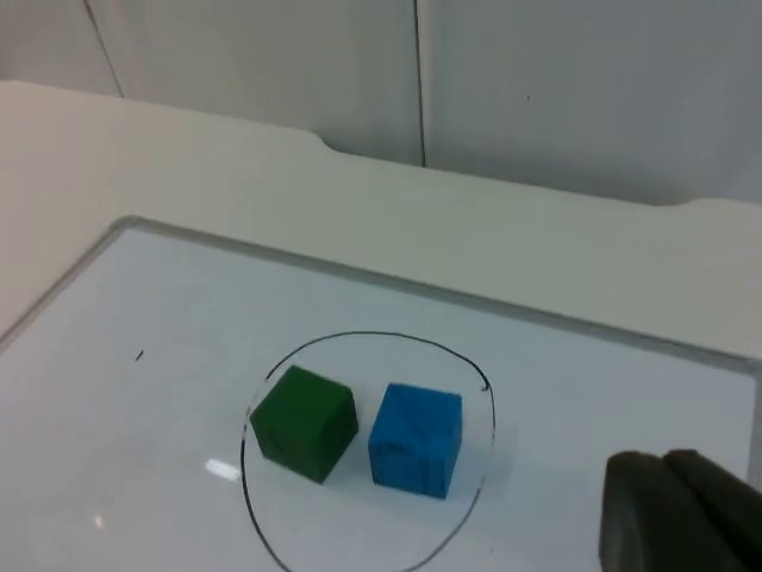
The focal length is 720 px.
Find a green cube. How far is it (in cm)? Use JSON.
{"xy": [304, 422], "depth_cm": 46.2}
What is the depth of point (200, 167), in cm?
77.3
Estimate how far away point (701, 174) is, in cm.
67.3
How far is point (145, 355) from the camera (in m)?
0.584
